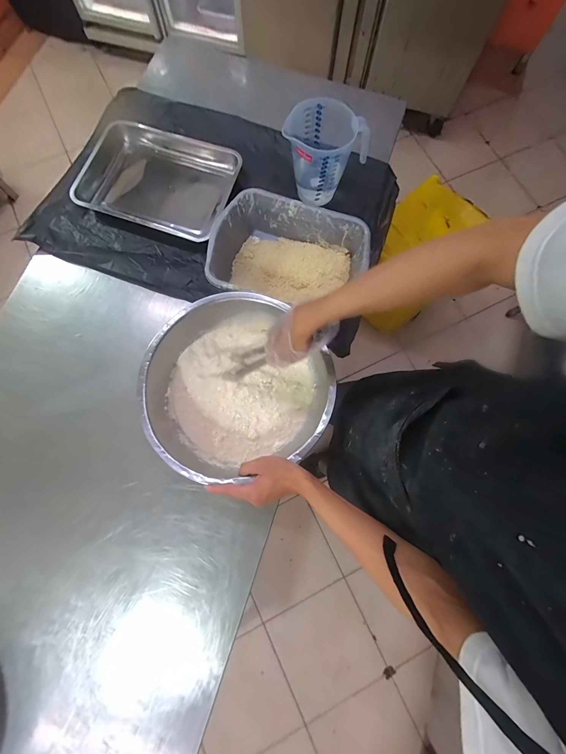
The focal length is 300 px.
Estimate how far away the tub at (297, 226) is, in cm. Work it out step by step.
Opposite edges: (206, 247), (370, 231)
True size ≈ 39.6 cm
Apparent size = √((370 − 206)² + (247 − 231)²) = 165 px
Distance from the camera = focal length × true size ÷ apparent size = 300 × 39.6 ÷ 165 = 72.0 cm
